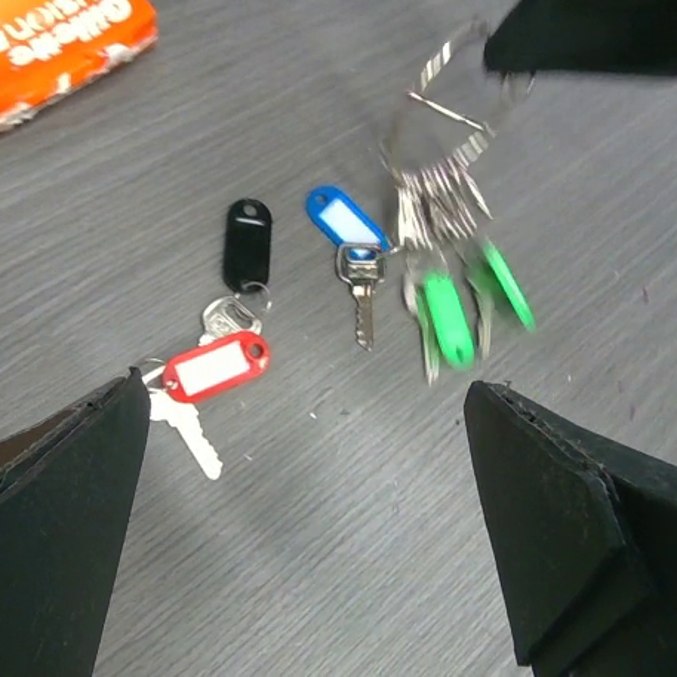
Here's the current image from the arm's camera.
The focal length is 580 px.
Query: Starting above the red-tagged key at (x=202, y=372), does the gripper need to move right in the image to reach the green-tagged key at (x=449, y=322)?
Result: yes
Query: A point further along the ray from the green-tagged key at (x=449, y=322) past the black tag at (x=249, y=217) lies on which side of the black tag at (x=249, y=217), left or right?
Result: left
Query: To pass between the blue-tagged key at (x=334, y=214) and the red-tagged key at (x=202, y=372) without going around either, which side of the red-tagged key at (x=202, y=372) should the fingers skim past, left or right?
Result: right
